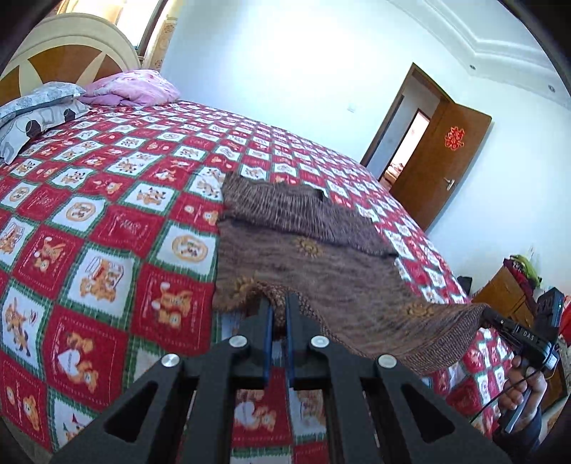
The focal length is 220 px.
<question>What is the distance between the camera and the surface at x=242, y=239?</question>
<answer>Roughly 0.326 m from the viewpoint.</answer>
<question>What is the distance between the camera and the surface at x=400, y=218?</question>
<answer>Roughly 0.803 m from the viewpoint.</answer>
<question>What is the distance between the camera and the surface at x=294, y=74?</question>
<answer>Roughly 1.716 m from the viewpoint.</answer>
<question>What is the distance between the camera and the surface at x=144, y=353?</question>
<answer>Roughly 0.155 m from the viewpoint.</answer>
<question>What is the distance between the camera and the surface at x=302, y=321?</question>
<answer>Roughly 0.091 m from the viewpoint.</answer>
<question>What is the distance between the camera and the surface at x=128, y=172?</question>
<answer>Roughly 0.336 m from the viewpoint.</answer>
